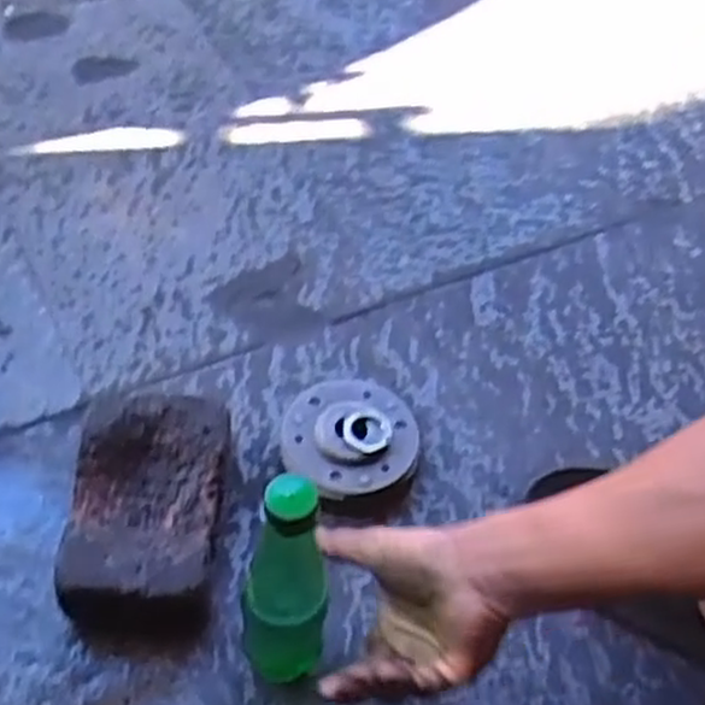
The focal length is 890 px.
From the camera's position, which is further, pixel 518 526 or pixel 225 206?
pixel 225 206

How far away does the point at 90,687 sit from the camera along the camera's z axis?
60.2 centimetres

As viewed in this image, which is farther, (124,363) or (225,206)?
(225,206)

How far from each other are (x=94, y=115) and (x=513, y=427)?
569 millimetres

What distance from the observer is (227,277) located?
2.813 ft

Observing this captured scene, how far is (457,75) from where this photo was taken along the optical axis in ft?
3.963

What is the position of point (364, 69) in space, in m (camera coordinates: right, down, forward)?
(0.014, -0.327, 1.079)

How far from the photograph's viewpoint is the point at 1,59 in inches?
40.30

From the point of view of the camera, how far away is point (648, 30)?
4.587ft

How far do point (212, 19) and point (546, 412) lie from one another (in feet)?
2.119

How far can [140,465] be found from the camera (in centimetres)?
67.9

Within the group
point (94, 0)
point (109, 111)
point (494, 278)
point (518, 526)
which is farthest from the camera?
point (94, 0)

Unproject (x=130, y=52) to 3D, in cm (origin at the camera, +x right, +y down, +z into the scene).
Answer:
(-25.5, -34.2, 106.5)

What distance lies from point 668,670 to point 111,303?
565 millimetres

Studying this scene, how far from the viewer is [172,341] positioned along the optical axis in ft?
2.643

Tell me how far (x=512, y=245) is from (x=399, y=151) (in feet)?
0.565

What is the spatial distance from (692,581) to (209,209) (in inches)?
24.49

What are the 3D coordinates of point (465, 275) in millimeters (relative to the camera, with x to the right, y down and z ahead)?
(111, -74, 887)

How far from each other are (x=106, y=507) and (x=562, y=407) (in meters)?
0.395

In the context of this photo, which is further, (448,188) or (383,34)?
(383,34)

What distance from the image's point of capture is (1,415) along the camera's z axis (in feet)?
2.425

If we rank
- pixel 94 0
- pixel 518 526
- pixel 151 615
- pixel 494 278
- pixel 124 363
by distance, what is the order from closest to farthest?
pixel 518 526, pixel 151 615, pixel 124 363, pixel 494 278, pixel 94 0

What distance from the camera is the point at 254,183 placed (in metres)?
0.950
